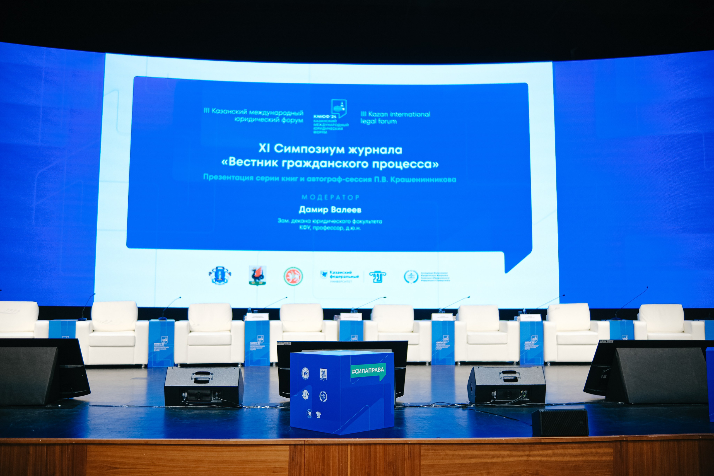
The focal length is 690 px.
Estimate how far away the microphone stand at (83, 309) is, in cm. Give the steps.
Edges: (93, 292), (82, 320)
True size: about 40.9 cm
Size in the image = sqrt((93 - 82)^2 + (320 - 292)^2) = 30 px
Distance = focal length * true size / size in the image = 690 * 40.9 / 30 = 940.7 cm
